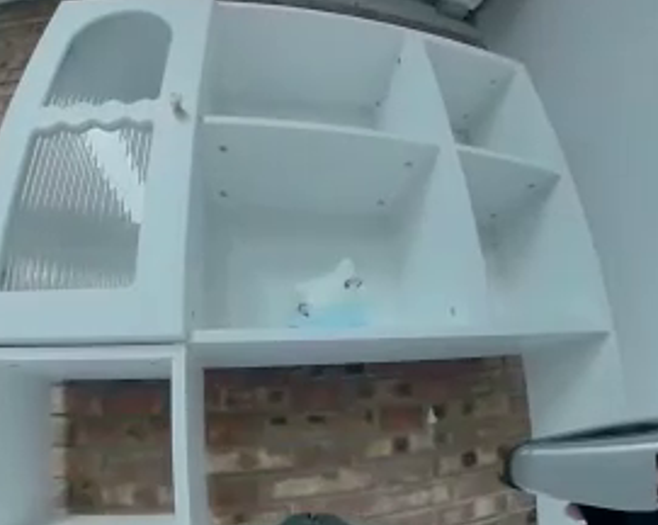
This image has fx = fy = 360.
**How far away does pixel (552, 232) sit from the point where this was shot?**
69.6 cm.

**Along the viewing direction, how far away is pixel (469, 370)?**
81.0 cm.

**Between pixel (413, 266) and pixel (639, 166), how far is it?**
70.9 cm.

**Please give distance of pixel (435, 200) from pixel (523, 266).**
30.3 cm.

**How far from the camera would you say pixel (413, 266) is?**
68.8 cm.

